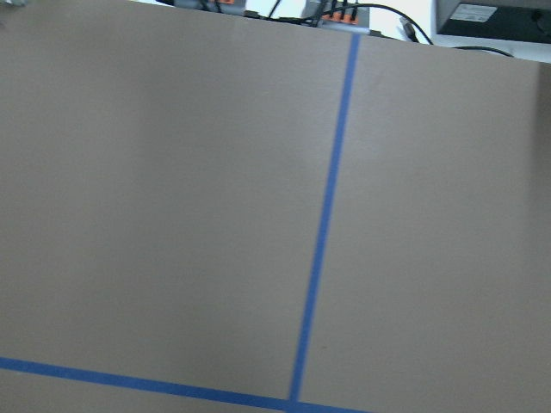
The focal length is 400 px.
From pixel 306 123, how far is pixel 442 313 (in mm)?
239

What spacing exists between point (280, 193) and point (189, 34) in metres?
0.205

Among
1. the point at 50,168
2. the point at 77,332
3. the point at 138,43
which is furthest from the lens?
the point at 138,43

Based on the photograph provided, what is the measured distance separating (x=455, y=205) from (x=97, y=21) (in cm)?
43.8

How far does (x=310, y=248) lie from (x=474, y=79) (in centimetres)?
26.7

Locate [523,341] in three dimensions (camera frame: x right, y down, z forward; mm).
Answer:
(247, 136, 394)

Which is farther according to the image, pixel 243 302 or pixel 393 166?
pixel 393 166

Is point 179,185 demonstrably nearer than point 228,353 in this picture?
No

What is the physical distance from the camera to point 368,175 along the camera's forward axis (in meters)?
0.419

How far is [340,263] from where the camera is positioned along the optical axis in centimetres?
40.0

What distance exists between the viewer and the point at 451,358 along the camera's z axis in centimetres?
38.8

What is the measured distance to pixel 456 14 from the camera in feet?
1.743

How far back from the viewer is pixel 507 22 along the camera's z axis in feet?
1.759

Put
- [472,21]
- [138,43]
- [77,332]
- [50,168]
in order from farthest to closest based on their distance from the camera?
1. [472,21]
2. [138,43]
3. [50,168]
4. [77,332]

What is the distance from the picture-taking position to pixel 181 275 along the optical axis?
39.2cm

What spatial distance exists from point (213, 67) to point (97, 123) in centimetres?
13.7

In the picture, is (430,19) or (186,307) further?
(430,19)

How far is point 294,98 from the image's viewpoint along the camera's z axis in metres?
0.432

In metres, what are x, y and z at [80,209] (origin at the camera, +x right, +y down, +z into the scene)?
(-0.197, 0.004, 0.400)

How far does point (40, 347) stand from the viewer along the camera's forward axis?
1.232ft

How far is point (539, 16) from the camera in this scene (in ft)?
1.738

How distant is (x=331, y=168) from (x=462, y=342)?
0.216 metres

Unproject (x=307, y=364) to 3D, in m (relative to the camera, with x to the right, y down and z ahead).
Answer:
(0.031, 0.153, 0.382)
